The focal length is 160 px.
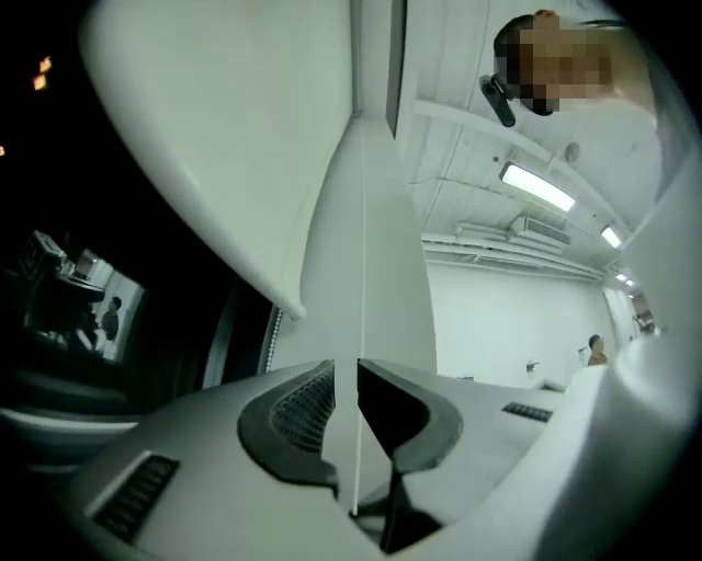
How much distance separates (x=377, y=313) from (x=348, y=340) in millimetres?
57

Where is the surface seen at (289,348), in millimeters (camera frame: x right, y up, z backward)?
(-89, -100, -220)

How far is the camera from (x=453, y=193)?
5.003 ft

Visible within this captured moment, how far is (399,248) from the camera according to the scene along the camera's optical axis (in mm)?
291

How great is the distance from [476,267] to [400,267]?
2.444 meters

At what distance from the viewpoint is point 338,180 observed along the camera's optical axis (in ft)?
1.336

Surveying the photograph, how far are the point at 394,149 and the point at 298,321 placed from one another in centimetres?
66.0

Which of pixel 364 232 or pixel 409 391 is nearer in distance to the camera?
pixel 409 391

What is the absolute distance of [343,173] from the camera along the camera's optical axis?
0.426m

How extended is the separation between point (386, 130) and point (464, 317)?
199.0 centimetres

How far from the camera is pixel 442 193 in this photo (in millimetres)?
1557

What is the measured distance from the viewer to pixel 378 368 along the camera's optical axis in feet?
0.296

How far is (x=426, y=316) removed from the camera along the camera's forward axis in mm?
231

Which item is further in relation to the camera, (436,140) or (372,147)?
(436,140)

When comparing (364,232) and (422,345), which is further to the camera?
(364,232)

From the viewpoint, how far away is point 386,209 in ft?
1.128

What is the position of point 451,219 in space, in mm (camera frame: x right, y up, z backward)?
(1265, 759, -1837)

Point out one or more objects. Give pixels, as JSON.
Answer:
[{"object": "thin cord", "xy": [363, 274]}]
